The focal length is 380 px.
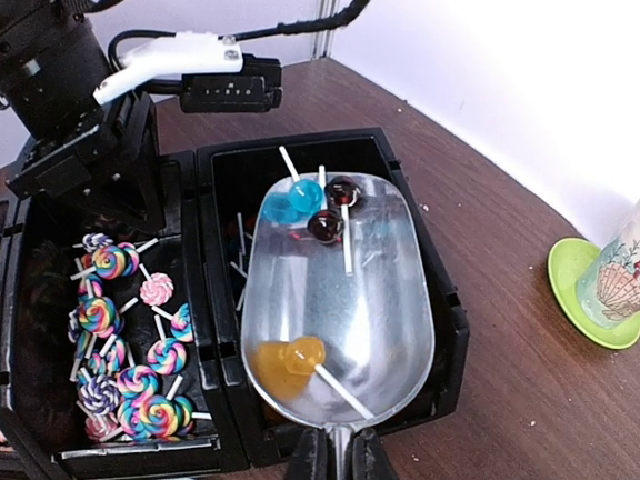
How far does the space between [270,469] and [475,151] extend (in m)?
0.484

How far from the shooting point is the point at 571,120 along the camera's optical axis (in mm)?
399

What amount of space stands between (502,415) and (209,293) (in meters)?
0.252

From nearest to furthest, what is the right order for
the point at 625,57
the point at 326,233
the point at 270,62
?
the point at 326,233 → the point at 270,62 → the point at 625,57

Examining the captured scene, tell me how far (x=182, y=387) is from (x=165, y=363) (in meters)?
0.018

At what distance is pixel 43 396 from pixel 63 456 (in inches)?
1.38

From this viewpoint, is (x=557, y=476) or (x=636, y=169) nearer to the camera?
(x=557, y=476)

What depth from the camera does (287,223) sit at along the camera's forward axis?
150 millimetres

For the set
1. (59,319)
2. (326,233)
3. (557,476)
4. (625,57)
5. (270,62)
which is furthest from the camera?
(625,57)

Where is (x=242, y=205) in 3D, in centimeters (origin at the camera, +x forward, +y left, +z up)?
(24.9, 5.2, 2.3)

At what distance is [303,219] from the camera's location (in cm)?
15.3

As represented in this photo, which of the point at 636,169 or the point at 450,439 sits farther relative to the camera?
the point at 636,169

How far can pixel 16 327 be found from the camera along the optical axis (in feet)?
0.499

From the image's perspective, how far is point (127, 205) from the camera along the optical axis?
0.211 metres

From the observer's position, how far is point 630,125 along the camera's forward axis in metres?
0.337

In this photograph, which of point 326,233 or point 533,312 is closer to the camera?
point 326,233

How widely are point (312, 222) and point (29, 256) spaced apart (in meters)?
0.177

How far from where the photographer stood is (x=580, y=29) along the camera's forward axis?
1.095 feet

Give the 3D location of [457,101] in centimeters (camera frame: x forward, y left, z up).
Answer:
(52.8, -21.0, 21.4)

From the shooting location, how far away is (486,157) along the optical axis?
0.506 meters

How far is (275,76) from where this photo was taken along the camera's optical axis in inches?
7.00

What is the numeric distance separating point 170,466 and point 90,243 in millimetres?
163

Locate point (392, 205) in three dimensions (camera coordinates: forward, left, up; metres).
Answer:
(0.153, -0.030, 0.014)
